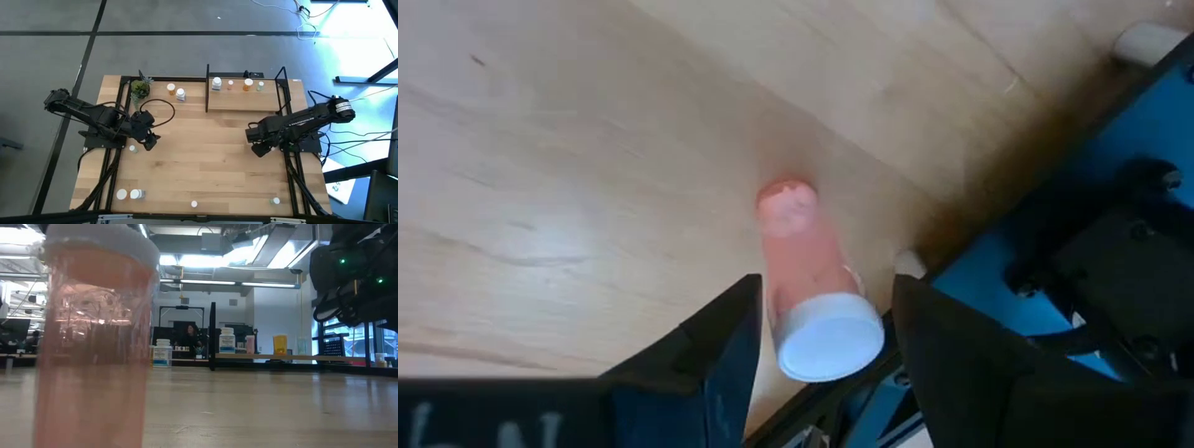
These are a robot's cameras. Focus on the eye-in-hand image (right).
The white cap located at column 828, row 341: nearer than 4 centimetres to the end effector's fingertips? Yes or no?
yes

